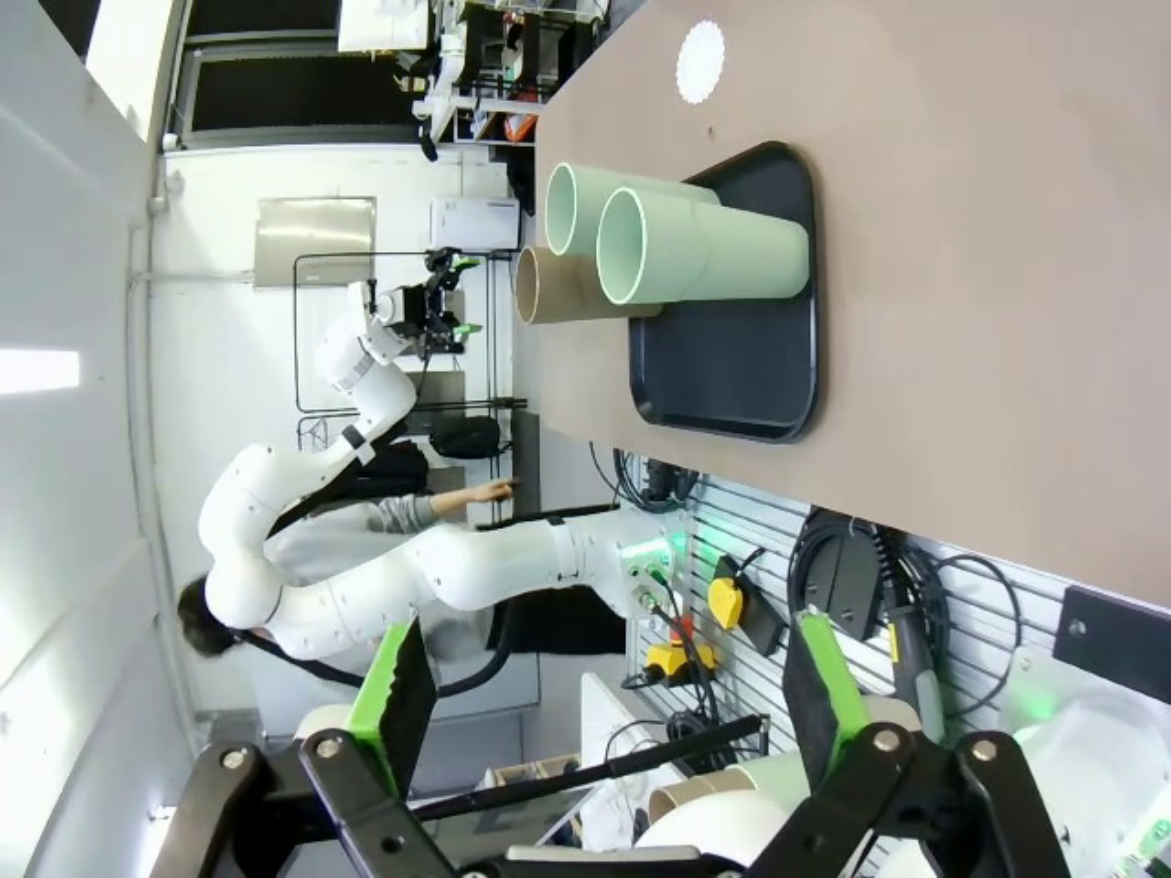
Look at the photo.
Operator: open gripper how much for the pale green cup at (668, 247)? Tell me briefly.
Robot: 2.8 inches or so.
Operator: whats closer to the camera the pale green cup at (668, 247) or the black tray at (718, 366)
Tell me briefly.
Robot: Going with the pale green cup.
